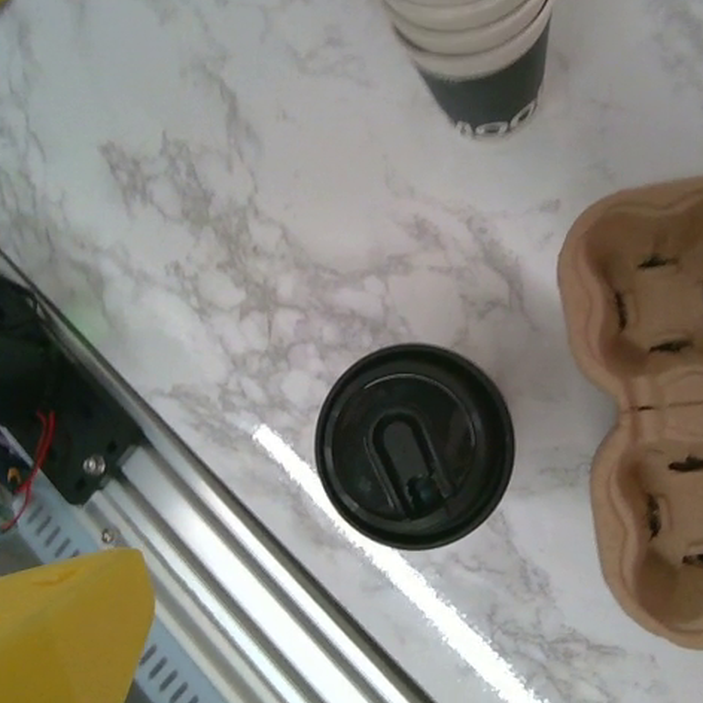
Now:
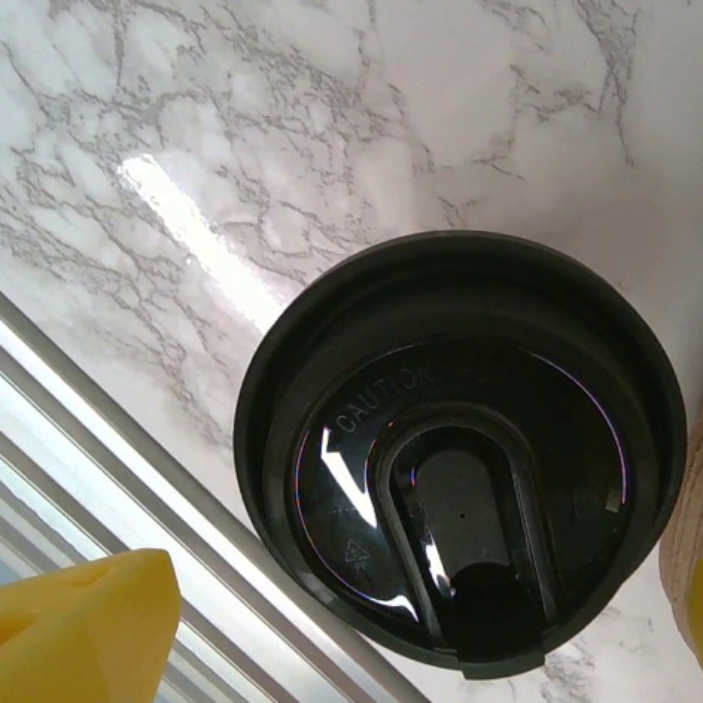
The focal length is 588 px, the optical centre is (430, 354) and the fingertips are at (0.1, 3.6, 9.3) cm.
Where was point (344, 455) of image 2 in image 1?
[354, 434]
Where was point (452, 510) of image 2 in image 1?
[400, 450]
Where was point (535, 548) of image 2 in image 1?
[437, 461]
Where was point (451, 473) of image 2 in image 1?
[398, 432]
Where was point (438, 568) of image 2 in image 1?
[399, 479]
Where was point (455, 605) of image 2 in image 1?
[409, 498]
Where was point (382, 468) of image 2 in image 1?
[368, 437]
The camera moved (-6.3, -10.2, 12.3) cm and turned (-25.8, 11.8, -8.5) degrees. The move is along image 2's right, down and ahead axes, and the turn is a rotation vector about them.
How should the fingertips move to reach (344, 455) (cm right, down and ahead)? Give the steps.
In image 1: (354, 434)
Lens distortion: small
Corrected for the turn = (354, 434) rotated by (25.8, -11.8, 8.5) degrees = (226, 136)
Parallax in y = 136 - 455 = -319 px
Pixels from centre = 136 - 354 = -218 px
Depth = (focal length × move down - pixels from centre × move ahead) / parallax = (588 × (-10.2) - (-218) × 12.3) / (-319) = (-5997.6 - (-2681.4)) / (-319) = -3316.2 / (-319) = 10.4 cm
Right of the camera = (x - centre x) × depth / focal length = (344 - 430) × 10.4 / 588 = -1.5 cm
Down from the camera = (y - centre y) × depth / focal length = (455 - 354) × 10.4 / 588 = 1.8 cm
From the fingertips = (right, down, depth) - fingertips = (-1.5, 1.8, 10.4) - (0.1, 3.6, 9.3) = (-1.6, -1.8, 1.1) cm
Between the fingers? no
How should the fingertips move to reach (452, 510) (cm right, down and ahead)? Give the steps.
In image 1: (400, 450)
Lens distortion: small
Corrected for the turn = (400, 450) rotated by (25.8, -11.8, 8.5) degrees = (277, 162)
Parallax in y = 162 - 510 = -348 px
Pixels from centre = 162 - 354 = -192 px
Depth = (focal length × move down - pixels from centre × move ahead) / parallax = (588 × (-10.2) - (-192) × 12.3) / (-348) = (-5997.6 - (-2361.6)) / (-348) = -3636 / (-348) = 10.4 cm
Right of the camera = (x - centre x) × depth / focal length = (452 - 430) × 10.4 / 588 = 0.4 cm
Down from the camera = (y - centre y) × depth / focal length = (510 - 354) × 10.4 / 588 = 2.8 cm
From the fingertips = (right, down, depth) - fingertips = (0.4, 2.8, 10.4) - (0.1, 3.6, 9.3) = (0.3, -0.8, 1.1) cm
Between the fingers? maybe
